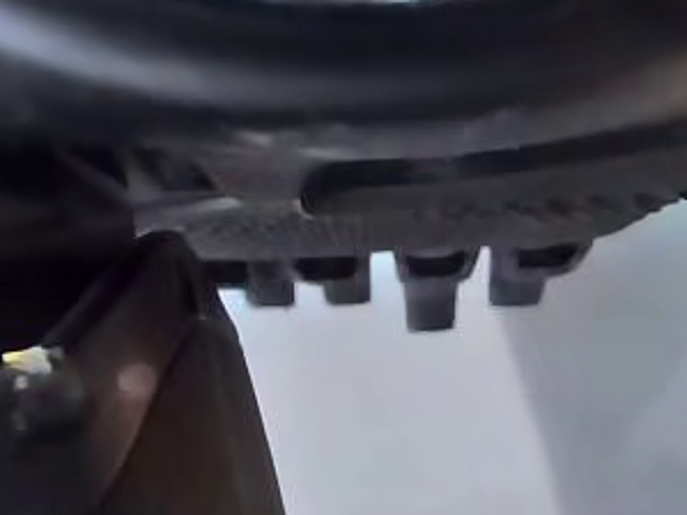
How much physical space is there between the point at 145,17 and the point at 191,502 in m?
0.04

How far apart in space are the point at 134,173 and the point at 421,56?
0.095ft

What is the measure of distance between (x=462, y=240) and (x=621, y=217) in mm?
18

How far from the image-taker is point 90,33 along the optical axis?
0.06m

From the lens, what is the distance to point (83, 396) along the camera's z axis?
0.177 feet

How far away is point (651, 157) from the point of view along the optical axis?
0.07m

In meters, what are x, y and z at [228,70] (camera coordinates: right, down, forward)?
(-0.009, -0.014, 0.057)

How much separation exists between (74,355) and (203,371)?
1.6 centimetres

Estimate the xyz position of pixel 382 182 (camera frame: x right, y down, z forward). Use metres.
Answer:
(0.004, -0.007, 0.071)

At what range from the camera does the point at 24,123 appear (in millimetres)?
62

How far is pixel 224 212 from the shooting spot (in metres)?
0.08

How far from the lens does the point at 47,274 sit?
0.206ft

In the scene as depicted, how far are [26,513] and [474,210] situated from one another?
0.05 metres

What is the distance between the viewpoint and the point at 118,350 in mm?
59

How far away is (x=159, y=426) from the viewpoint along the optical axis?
0.06m

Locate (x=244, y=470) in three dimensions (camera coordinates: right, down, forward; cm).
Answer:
(-1.0, 2.2, 7.1)

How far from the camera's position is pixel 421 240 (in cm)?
8.6
